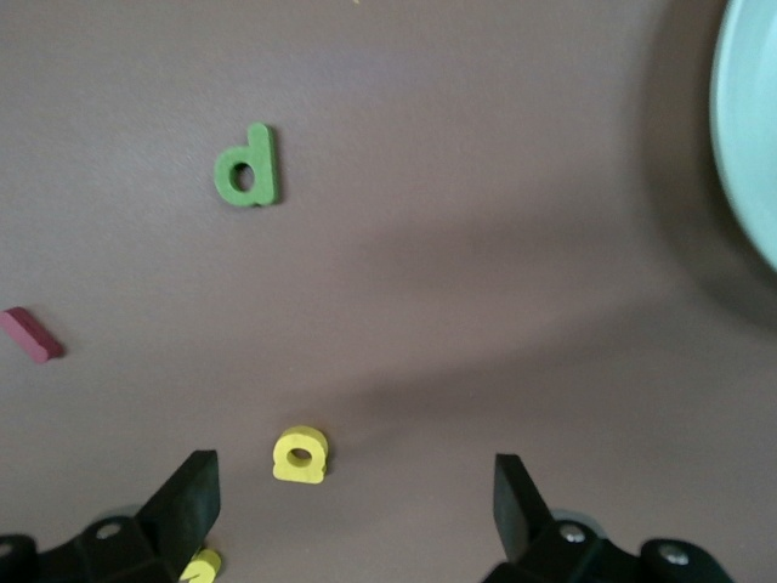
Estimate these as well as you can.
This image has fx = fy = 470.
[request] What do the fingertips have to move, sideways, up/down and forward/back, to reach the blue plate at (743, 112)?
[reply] 14 cm to the right, 13 cm up, 3 cm forward.
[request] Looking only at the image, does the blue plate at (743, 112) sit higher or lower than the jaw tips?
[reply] Higher.
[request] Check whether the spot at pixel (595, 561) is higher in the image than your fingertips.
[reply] No.
